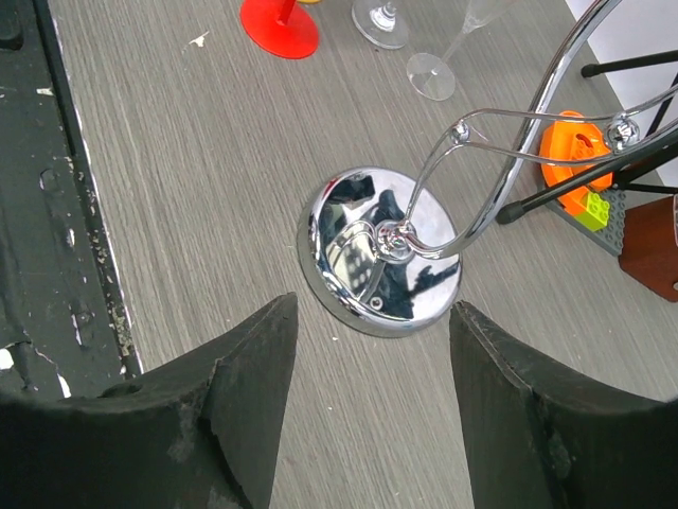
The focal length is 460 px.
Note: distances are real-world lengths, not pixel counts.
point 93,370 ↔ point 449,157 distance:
36 cm
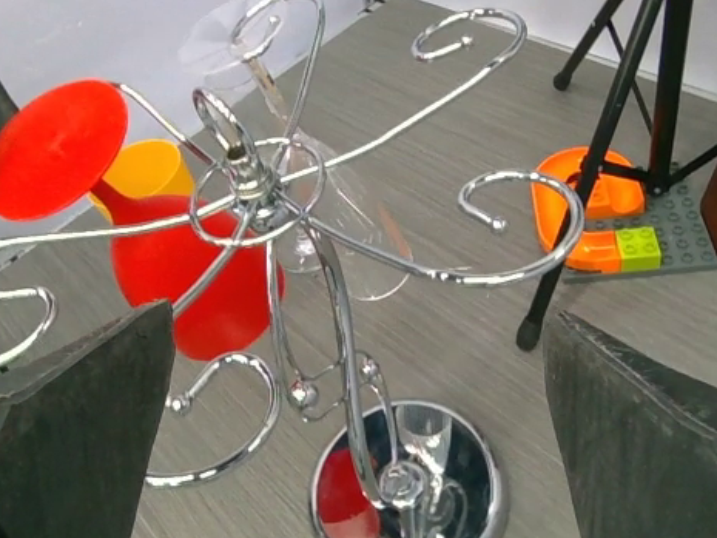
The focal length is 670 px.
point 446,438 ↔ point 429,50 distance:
56 cm
